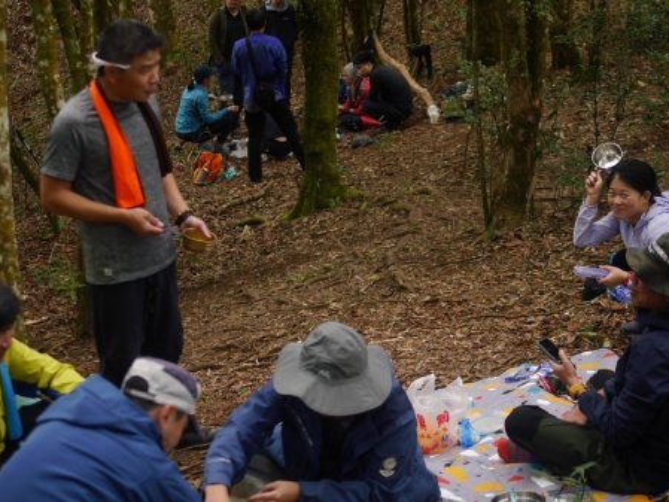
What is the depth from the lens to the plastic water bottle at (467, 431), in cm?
491.4
